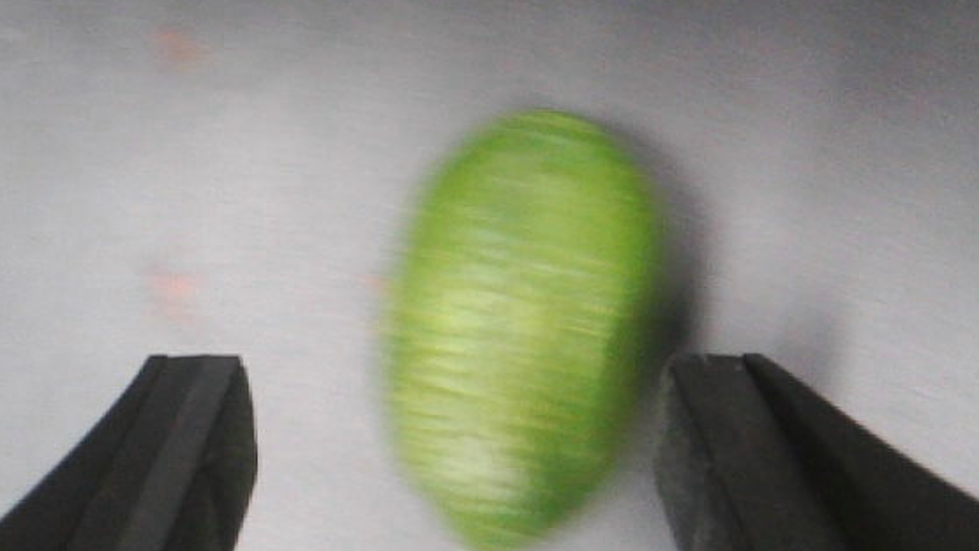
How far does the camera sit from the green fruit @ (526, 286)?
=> approx. 14.5 centimeters
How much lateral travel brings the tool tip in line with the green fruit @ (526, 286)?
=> right by 1.3 centimeters
